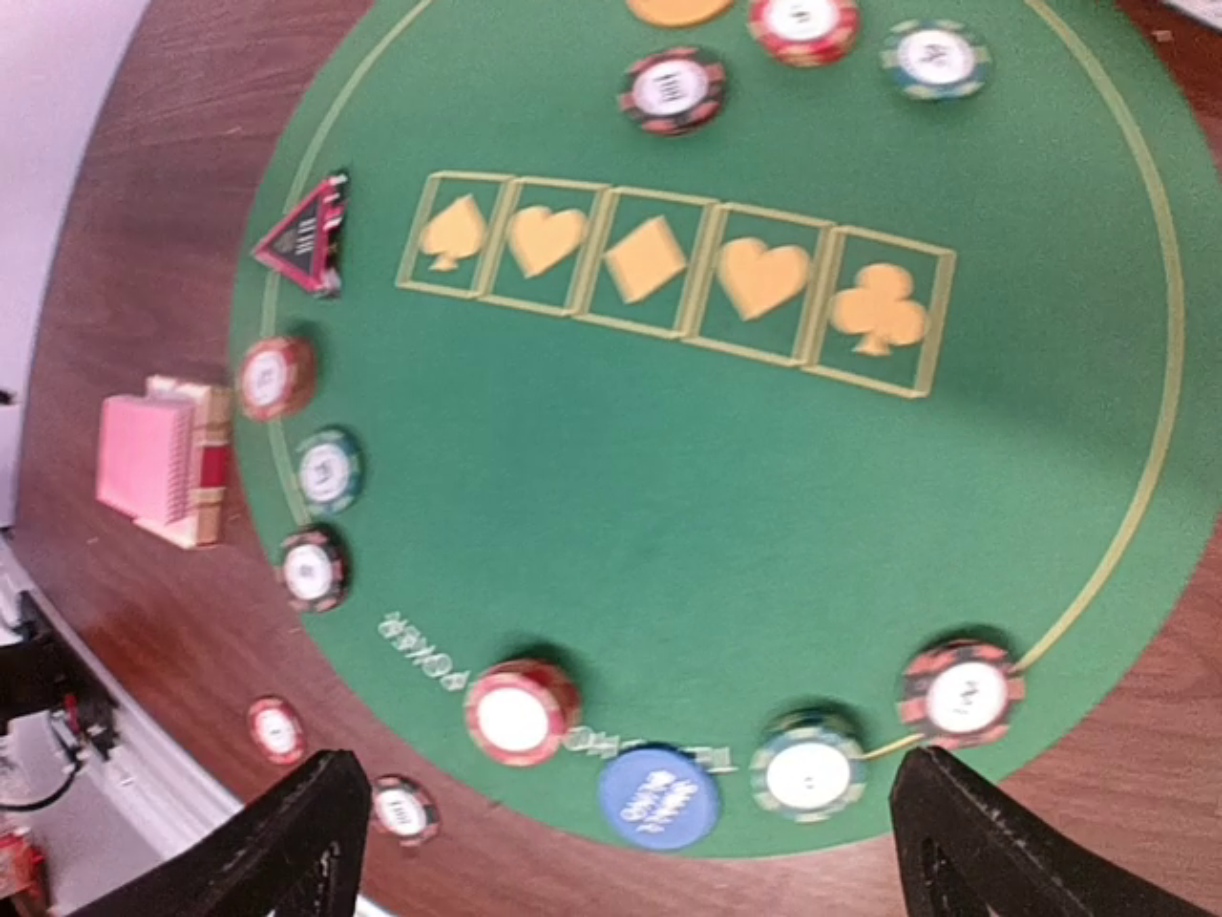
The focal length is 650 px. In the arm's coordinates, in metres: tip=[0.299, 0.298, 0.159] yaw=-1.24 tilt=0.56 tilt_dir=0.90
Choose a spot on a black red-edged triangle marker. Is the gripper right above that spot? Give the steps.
Black red-edged triangle marker: pixel (298, 249)
Going straight down, the gripper lands at: (756, 621)
Gap right in the picture ≈ -0.213 m
Gap up in the picture ≈ 0.171 m
Picture right, in the arm's axes = (cos(yaw), sin(yaw)) = (cos(-1.24), sin(-1.24)) = (0.325, -0.946)
Picture up, in the arm's axes = (-sin(yaw), cos(yaw)) = (0.946, 0.325)
Move = gap right * picture right + gap up * picture up = -0.213 * (0.325, -0.946) + 0.171 * (0.946, 0.325) = (0.093, 0.257) m
New position = tip + move = (0.299, 0.298) + (0.093, 0.257) = (0.392, 0.555) m
Distance to move = sqrt(0.093^2 + 0.257^2) = 0.273 m
Lined up (within 0.02 m)? 0.273 >= 0.02, so no
